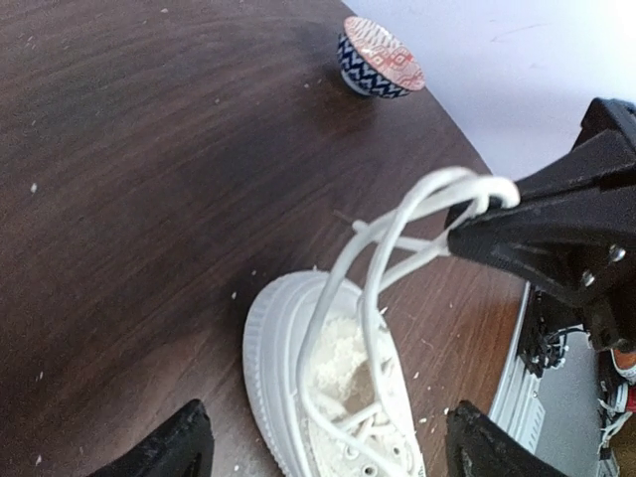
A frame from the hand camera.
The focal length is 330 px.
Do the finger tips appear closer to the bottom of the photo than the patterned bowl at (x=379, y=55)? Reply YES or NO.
YES.
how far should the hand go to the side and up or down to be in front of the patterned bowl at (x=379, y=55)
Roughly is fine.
Right: 6cm / up: 16cm.
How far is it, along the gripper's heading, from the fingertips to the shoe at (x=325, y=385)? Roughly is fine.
7cm.
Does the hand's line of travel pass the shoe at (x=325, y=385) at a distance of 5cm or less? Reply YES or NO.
NO.
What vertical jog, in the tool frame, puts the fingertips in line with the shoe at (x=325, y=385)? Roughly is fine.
Down: 6cm.
